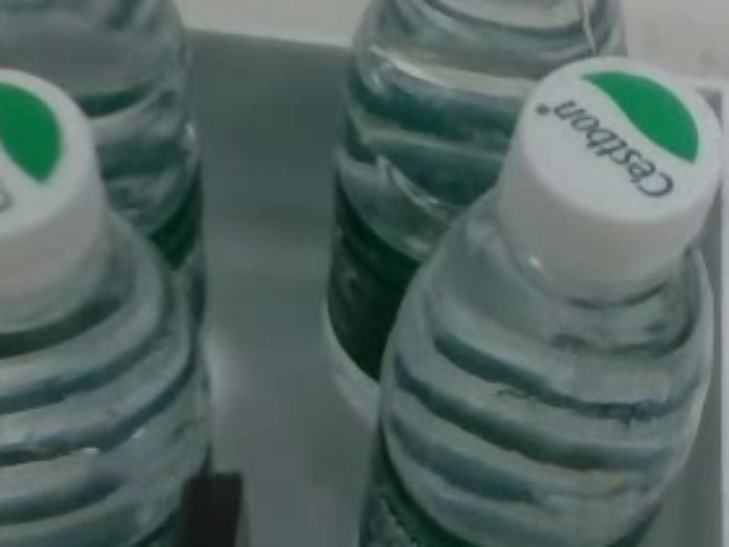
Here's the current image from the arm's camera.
the white cap measured width ... 3 centimeters.
